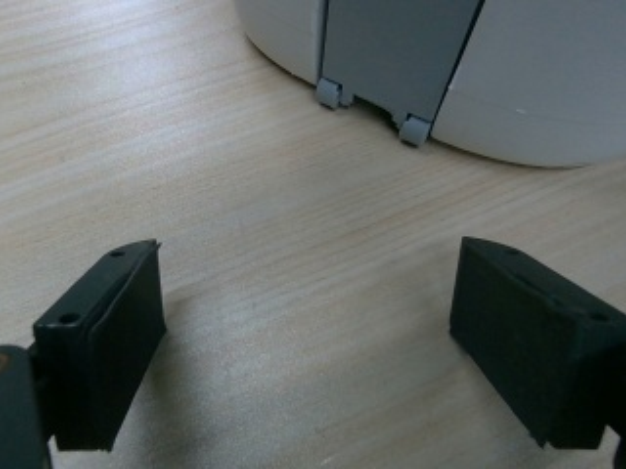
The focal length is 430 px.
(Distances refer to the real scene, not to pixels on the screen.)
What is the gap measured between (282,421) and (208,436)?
21mm

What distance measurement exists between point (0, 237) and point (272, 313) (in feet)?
0.316

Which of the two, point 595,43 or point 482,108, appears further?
point 482,108

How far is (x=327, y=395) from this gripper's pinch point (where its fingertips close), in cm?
3.9

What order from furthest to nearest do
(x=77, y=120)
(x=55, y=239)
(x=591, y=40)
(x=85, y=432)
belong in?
(x=77, y=120)
(x=55, y=239)
(x=591, y=40)
(x=85, y=432)

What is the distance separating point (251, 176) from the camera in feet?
0.505

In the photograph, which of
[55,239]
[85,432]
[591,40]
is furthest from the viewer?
[55,239]

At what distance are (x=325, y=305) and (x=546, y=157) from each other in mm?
91

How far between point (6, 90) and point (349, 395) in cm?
17.9

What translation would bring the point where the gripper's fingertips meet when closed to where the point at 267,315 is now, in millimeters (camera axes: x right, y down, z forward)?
(-13, 17, 16)

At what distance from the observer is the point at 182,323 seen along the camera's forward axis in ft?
0.416

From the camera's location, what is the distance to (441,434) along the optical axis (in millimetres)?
119

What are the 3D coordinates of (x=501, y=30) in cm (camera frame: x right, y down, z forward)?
(5.0, -5.5, 11.8)

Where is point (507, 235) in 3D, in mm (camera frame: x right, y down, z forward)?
(66, 0, 151)

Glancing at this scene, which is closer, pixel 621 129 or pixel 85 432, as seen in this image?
pixel 85 432

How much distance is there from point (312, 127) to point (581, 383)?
0.405ft

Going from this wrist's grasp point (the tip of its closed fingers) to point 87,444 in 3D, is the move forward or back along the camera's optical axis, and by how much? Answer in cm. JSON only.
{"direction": "back", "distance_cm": 4.7}

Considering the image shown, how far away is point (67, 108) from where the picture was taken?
6.40 inches

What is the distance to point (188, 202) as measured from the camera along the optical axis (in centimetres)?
14.7

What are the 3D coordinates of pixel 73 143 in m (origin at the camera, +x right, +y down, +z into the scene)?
(-0.092, -0.035, 0.155)

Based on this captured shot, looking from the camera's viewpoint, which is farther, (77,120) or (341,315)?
(77,120)

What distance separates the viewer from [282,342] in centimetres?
12.7

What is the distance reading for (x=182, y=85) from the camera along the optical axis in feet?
0.568

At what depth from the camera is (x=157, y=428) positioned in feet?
0.369

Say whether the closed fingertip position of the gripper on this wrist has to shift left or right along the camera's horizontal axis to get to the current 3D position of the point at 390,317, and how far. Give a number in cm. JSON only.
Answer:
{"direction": "right", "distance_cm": 2.4}

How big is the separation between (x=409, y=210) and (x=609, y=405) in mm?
89

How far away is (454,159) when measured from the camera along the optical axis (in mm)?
165
